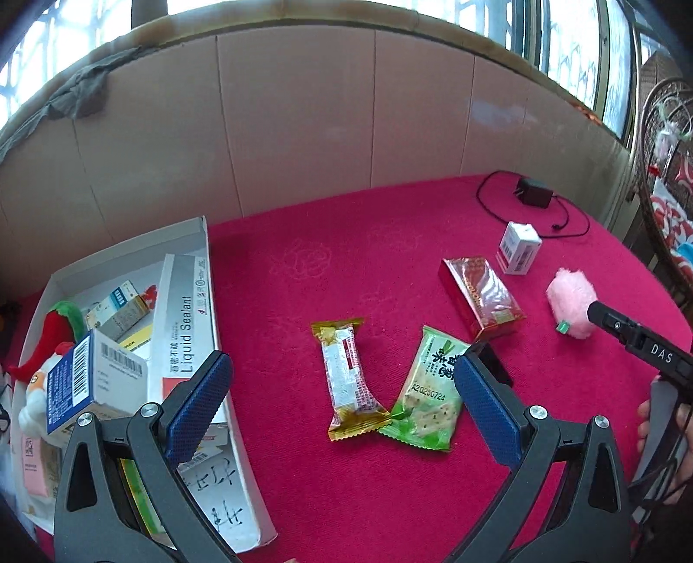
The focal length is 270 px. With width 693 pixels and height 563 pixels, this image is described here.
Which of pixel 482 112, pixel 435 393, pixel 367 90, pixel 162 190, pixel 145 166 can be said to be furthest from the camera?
pixel 482 112

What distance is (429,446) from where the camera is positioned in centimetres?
13.8

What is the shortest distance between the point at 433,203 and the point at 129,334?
417 millimetres

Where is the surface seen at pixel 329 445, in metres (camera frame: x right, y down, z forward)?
(-0.008, 0.103, 0.148)

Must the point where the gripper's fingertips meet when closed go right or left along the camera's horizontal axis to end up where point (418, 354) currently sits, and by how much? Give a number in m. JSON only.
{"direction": "right", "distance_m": 0.056}

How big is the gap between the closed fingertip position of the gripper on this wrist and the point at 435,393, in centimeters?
7.9

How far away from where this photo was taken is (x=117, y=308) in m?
0.180

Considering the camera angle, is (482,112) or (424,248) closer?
(424,248)

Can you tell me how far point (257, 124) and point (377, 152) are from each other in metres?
0.179

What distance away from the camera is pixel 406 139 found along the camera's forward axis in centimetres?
36.1

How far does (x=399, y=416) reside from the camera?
15.4cm

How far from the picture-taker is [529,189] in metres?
0.365

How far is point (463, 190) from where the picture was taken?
1.342 ft

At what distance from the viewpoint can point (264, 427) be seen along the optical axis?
0.507 ft

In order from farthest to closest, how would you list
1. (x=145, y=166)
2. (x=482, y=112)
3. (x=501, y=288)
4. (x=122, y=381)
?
1. (x=482, y=112)
2. (x=145, y=166)
3. (x=501, y=288)
4. (x=122, y=381)

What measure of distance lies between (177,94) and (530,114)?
0.676 metres

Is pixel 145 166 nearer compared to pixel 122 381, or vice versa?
pixel 122 381

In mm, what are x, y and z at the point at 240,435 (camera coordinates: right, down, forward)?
(-65, 96, 140)

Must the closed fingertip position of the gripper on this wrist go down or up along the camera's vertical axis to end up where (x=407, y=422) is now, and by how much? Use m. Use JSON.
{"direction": "down", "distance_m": 0.055}

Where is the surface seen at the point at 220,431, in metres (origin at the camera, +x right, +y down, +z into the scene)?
(-0.064, 0.077, 0.114)

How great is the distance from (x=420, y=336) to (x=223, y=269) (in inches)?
8.11

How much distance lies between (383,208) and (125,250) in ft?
1.120

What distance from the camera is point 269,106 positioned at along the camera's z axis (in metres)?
0.261

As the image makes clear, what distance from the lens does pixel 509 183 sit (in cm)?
44.9

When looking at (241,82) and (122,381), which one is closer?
(122,381)

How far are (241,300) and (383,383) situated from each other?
145 millimetres

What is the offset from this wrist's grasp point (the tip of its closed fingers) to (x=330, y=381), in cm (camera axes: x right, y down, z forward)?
(-0.8, 2.7, 3.0)
